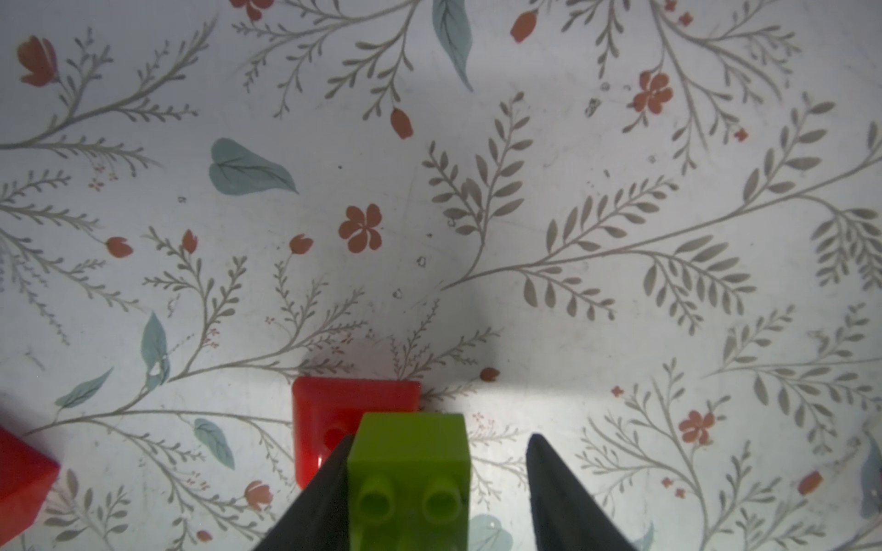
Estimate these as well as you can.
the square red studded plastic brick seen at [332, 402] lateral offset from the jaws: 37 mm to the left
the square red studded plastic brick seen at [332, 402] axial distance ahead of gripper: 14 mm
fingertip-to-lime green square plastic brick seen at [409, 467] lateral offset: 7 mm to the left
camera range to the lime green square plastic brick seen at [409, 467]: 73 mm
